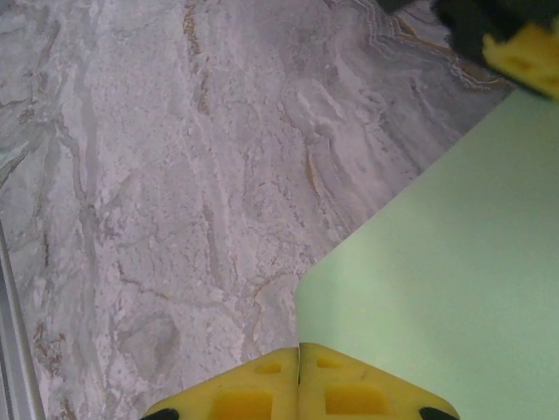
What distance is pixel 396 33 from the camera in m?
0.18

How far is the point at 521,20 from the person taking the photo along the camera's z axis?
0.09 meters

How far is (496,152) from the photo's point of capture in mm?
133

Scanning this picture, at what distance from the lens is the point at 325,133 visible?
0.595 feet

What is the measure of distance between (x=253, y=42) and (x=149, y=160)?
0.09m

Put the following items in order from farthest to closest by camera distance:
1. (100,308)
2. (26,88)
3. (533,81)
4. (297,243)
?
(26,88), (100,308), (297,243), (533,81)

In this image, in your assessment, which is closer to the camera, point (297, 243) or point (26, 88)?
point (297, 243)

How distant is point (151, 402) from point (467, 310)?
0.14 m

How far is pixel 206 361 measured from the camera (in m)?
0.17

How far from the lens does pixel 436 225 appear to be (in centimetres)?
13.6

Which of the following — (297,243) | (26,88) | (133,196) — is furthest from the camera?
(26,88)

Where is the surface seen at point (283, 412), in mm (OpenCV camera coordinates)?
(1, 33, 63)

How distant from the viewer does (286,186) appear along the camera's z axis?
0.592ft

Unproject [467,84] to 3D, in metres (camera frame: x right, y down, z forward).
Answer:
(0.076, -0.051, 0.156)

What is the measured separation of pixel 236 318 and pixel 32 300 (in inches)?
5.99

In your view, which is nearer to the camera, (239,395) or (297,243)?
(239,395)

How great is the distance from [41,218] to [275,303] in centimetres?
19.9

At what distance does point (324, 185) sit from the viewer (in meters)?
0.17

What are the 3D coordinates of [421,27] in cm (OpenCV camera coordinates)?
(6.5, -8.3, 17.7)

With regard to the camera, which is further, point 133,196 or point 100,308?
point 133,196

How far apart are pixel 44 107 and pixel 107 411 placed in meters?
0.27

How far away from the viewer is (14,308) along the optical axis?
0.25 meters

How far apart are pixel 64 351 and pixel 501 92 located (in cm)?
24.2
